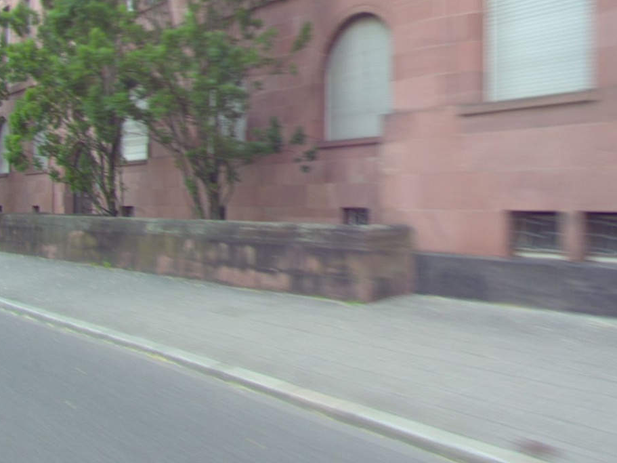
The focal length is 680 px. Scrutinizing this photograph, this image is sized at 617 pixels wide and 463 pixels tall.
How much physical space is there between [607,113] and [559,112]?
2.01 feet

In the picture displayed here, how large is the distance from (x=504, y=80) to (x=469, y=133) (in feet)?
2.72

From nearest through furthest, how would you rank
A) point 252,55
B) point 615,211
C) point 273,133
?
point 615,211 < point 252,55 < point 273,133

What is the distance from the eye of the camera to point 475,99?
335 inches

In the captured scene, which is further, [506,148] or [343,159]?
[343,159]

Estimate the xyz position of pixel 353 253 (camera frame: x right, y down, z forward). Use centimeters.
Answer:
(61, 27, 879)

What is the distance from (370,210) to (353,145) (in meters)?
1.27

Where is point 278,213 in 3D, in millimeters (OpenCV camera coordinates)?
(-619, -397, 15099)

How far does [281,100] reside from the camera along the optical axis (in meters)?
15.0

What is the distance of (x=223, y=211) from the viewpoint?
14.2 m

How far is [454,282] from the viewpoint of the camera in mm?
8504

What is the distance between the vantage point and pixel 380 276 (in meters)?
8.72

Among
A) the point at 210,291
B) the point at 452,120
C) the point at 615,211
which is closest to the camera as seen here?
the point at 615,211

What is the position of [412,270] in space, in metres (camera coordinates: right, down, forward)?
(1.40, 0.51, 9.02)

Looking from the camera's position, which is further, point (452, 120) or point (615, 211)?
point (452, 120)

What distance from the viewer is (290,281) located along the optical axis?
984cm

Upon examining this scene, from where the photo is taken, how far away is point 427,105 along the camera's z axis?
895 centimetres

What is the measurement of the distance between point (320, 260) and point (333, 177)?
14.8 feet

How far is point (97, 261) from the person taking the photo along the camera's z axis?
15.2 m

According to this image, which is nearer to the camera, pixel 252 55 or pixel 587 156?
pixel 587 156

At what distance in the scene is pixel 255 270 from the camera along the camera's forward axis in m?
10.5

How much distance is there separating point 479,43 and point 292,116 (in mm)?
6732

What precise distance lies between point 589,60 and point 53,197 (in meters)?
22.2
